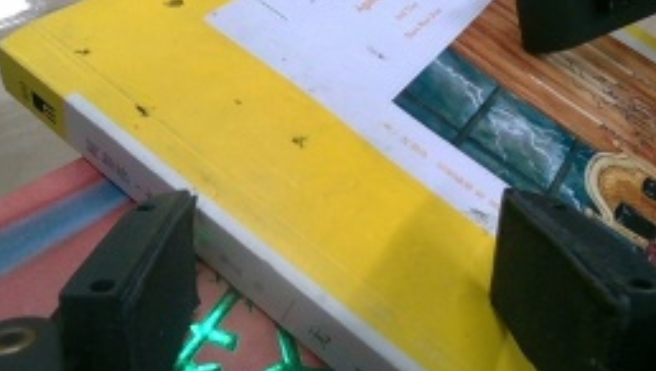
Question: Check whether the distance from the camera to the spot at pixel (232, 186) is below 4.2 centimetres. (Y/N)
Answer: N

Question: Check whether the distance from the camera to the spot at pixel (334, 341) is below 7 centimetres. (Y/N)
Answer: N

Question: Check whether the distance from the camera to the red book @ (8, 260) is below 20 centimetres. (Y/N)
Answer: Y

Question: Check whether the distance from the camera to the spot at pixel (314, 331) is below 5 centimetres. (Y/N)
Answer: N

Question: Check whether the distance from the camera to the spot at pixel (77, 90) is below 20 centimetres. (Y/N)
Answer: Y

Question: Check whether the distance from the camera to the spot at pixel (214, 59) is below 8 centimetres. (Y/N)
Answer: N

